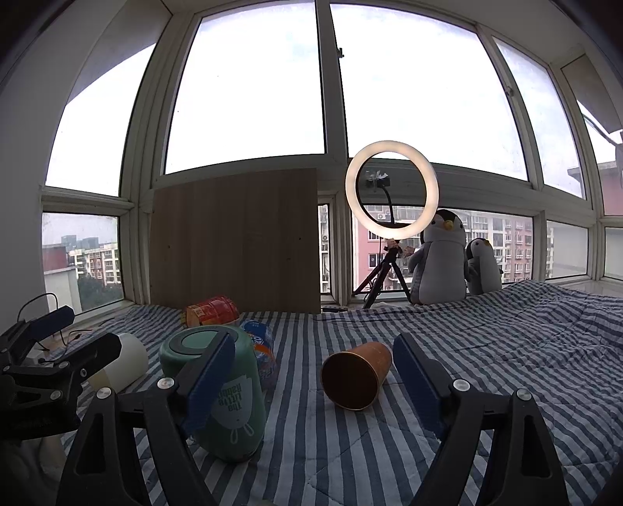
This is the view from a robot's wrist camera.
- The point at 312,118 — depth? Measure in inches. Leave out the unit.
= 26.4
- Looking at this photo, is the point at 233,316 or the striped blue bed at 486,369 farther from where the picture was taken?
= point at 233,316
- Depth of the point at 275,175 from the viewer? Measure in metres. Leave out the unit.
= 0.641
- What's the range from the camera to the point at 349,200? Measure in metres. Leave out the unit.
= 0.637
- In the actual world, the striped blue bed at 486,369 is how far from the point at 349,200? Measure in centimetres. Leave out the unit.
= 52.9
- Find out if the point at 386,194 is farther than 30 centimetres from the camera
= yes
